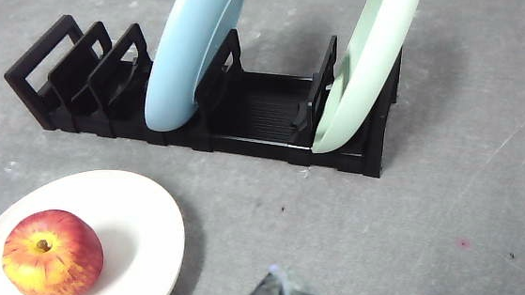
Tell me how far it is between the plate @ x=132, y=248 and the rack @ x=254, y=116. [cm] Round it.
=> 20 cm
how wide would u say the apple is
[cm] Round it.
=> 7 cm
What's nearer the camera in this picture, the apple or the rack?
=> the apple
